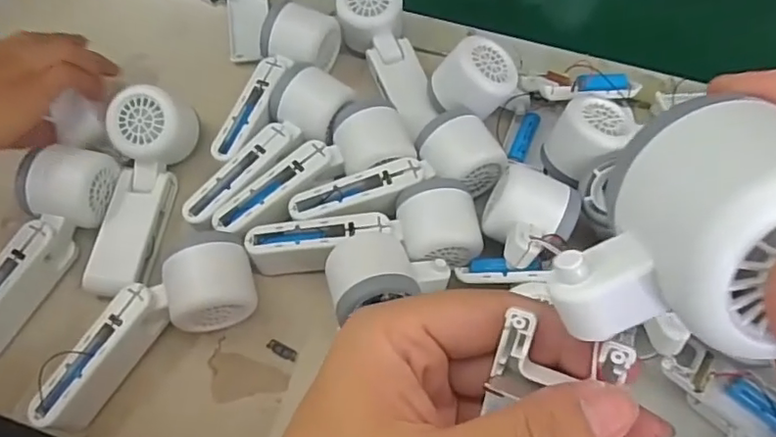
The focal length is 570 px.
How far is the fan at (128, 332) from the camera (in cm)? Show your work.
Endpoints: (27, 411), (249, 261)
Actual span: about 18.6 cm
Span in the image = sqrt((249 - 27)^2 + (411 - 261)^2) = 268 px
Depth = focal length * actual span / span in the image = 570 * 18.6 / 268 = 39.6 cm
